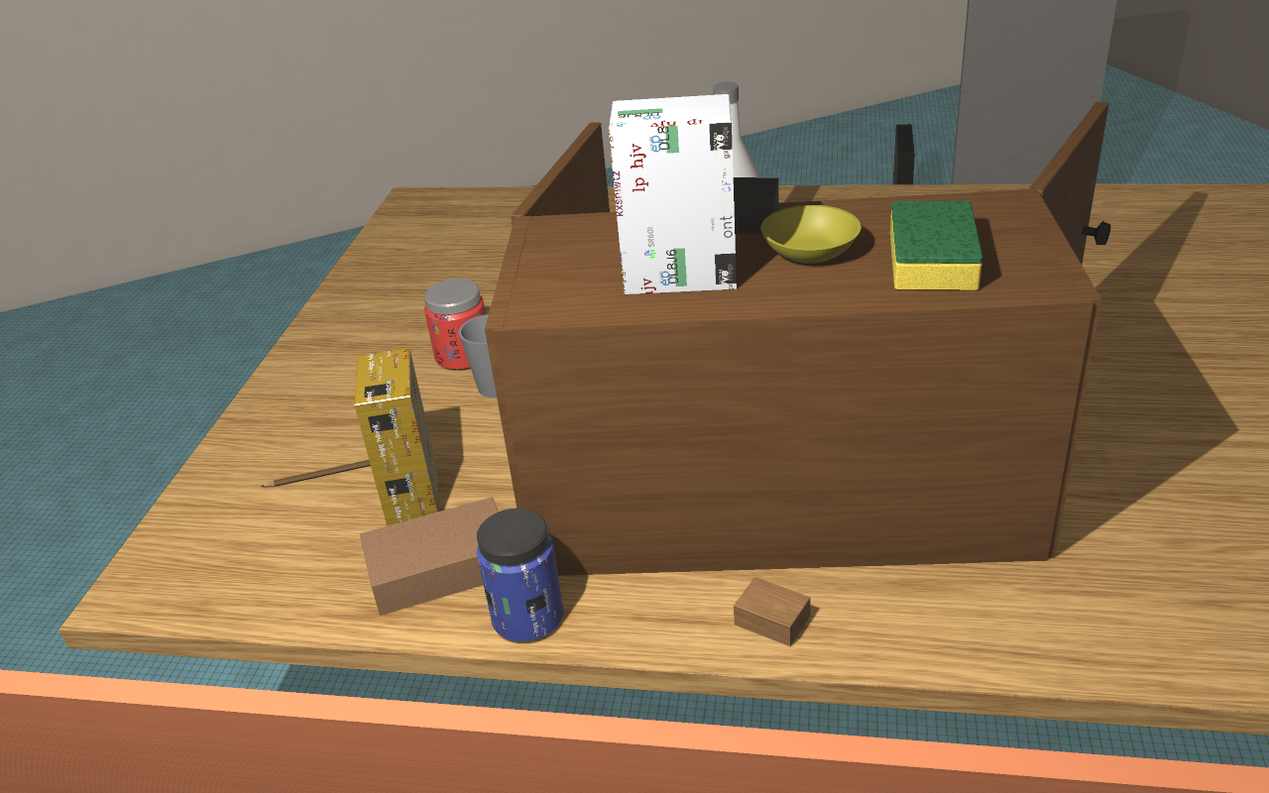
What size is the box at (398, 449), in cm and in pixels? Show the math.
Real size ≈ 17.7 cm
Edges: (376, 353), (414, 518)
Size in the image = √((414 − 376)² + (518 − 353)²) = 169 px
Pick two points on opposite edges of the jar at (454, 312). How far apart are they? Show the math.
Real size ≈ 11.3 cm
Edges: (449, 280), (464, 369)
Size in the image = √((464 − 449)² + (369 − 280)²) = 90 px
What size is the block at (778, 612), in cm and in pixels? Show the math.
Real size ≈ 6.3 cm
Edges: (739, 597), (804, 623)
Size in the image = √((804 − 739)² + (623 − 597)²) = 70 px
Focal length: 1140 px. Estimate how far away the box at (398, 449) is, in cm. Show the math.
Depth = focal length × real size / size in the image = 1140 × 17.7 / 169 = 119.4 cm
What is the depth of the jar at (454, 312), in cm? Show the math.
Depth = focal length × real size / size in the image = 1140 × 11.3 / 90 = 143.1 cm
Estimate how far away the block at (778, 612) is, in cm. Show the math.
Depth = focal length × real size / size in the image = 1140 × 6.3 / 70 = 102.6 cm
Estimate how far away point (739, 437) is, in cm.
101.9
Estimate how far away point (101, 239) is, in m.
3.542
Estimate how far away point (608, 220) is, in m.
1.118
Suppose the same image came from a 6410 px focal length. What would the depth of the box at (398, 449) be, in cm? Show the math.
Depth = focal length × real size / size in the image = 6410 × 17.7 / 169 = 671.3 cm
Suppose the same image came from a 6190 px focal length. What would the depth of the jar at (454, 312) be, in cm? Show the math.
Depth = focal length × real size / size in the image = 6190 × 11.3 / 90 = 777.2 cm
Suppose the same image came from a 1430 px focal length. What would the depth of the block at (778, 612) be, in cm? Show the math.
Depth = focal length × real size / size in the image = 1430 × 6.3 / 70 = 128.7 cm
